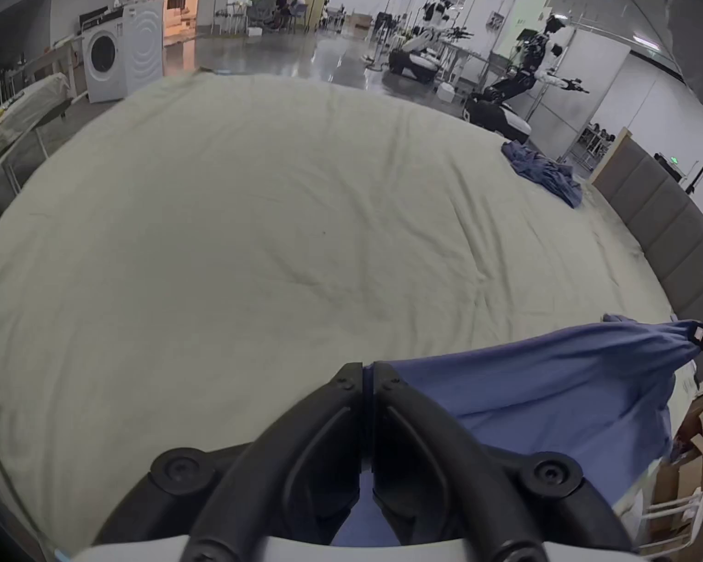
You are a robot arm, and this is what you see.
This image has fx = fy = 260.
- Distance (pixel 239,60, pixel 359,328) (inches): 149.2
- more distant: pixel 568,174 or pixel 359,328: pixel 568,174
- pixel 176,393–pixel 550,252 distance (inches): 23.5
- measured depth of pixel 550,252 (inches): 16.1
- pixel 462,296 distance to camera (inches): 11.7
